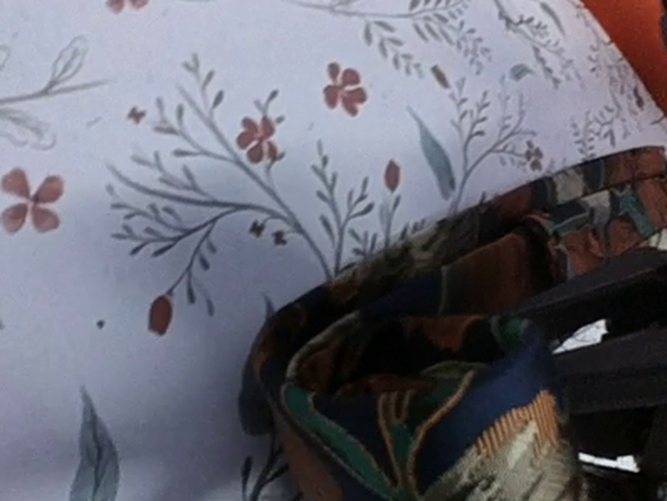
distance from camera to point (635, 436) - 15.2 centimeters.
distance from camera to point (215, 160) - 13.2 centimeters.
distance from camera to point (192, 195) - 12.6 centimeters.
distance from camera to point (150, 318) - 11.6 centimeters.
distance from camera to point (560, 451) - 8.6 centimeters.
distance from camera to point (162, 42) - 12.6 centimeters.
